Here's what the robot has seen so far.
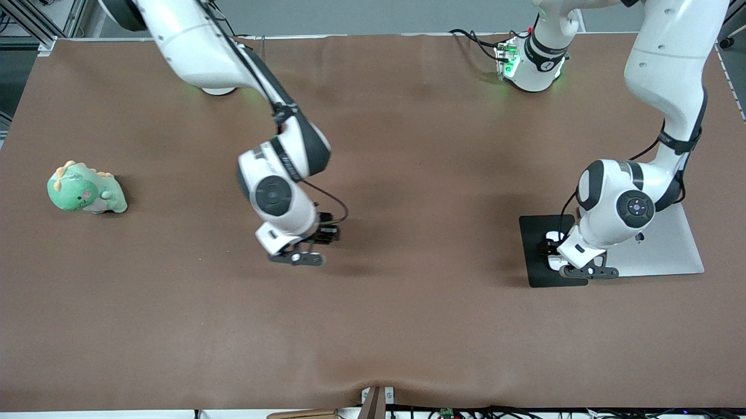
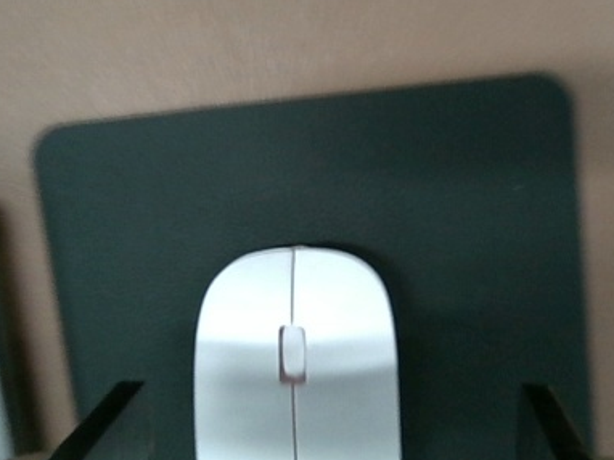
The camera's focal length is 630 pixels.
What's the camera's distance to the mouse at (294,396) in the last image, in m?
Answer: 0.168
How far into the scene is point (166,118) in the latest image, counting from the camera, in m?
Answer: 0.182
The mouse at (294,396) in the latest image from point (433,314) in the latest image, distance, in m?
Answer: 0.046
